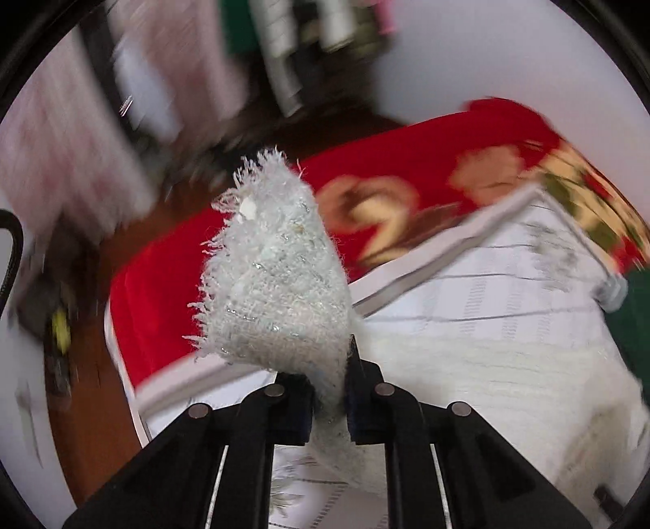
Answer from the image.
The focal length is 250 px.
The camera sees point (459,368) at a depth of 19.9 centimetres.
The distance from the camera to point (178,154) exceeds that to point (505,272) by 82.6 centimetres.
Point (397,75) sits 103.0 centimetres from the camera.
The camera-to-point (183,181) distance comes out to 120.8 centimetres.
